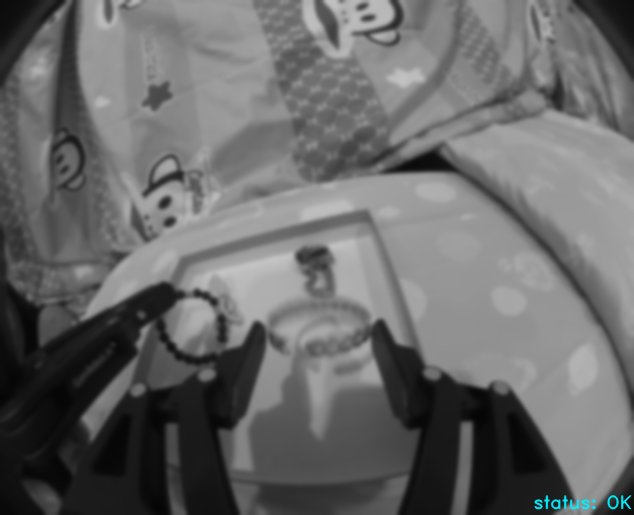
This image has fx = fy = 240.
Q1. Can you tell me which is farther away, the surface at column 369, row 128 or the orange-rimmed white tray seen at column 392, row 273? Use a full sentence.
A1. Given the surface at column 369, row 128 and the orange-rimmed white tray seen at column 392, row 273, the farther one from the lens is the surface at column 369, row 128.

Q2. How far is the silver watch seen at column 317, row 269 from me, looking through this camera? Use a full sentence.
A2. From where the picture was taken, the silver watch seen at column 317, row 269 is about 20.6 cm away.

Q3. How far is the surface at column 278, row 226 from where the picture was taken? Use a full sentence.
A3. Relative to the camera, the surface at column 278, row 226 sits at a depth of 28.6 cm.

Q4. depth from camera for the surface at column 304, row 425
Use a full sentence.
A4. The camera is separated from the surface at column 304, row 425 by 12.7 cm.

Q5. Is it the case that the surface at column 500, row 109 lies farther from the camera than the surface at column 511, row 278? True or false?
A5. true

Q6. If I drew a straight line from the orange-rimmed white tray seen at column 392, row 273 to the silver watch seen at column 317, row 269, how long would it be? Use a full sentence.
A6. The segment joining the orange-rimmed white tray seen at column 392, row 273 and the silver watch seen at column 317, row 269 has a length of 6.8 cm.

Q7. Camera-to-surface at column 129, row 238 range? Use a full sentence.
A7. The distance from the camera to the surface at column 129, row 238 is 36.6 cm.

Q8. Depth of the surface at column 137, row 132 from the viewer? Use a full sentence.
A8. Seen from the camera, the surface at column 137, row 132 lies at a depth of 29.1 cm.

